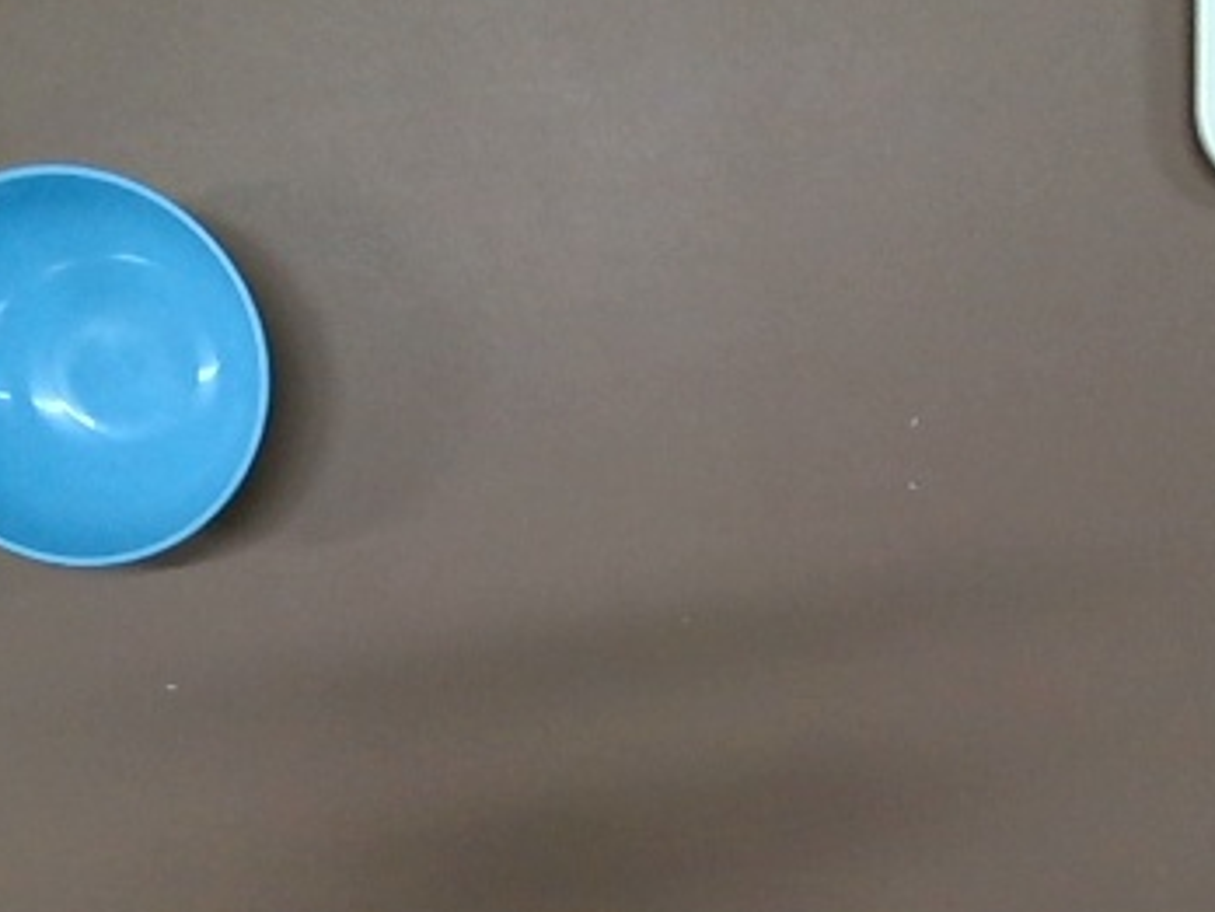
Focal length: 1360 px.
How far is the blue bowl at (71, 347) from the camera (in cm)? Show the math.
Real size ~ 13.8 cm
Edge pixels: (71, 165), (71, 564)
Apparent size = 564 - 165 = 399 px
Depth = focal length * real size / apparent size = 1360 * 13.8 / 399 = 47.0 cm
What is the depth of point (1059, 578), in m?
0.533
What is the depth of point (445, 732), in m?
0.541
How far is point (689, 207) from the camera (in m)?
0.502
